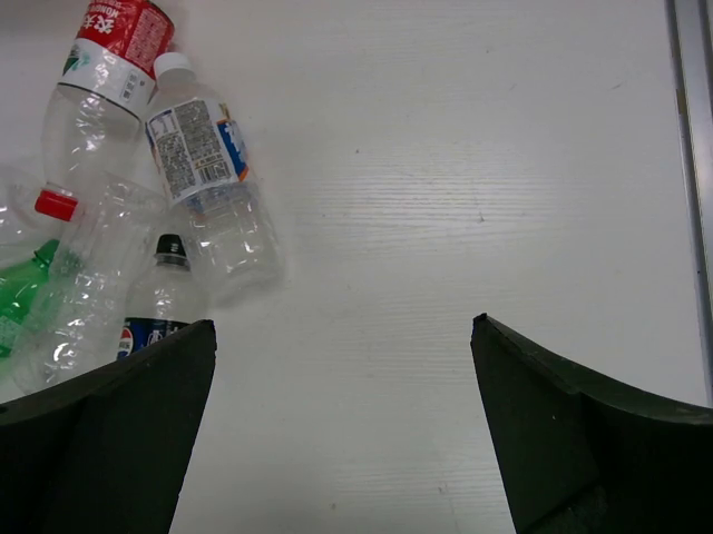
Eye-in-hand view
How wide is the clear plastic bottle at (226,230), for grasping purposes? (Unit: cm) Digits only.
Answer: 6.2
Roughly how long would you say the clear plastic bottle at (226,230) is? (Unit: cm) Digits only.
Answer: 20.2
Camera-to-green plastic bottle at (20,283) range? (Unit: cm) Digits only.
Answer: 34.4
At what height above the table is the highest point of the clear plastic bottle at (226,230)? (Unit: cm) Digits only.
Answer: 6.3
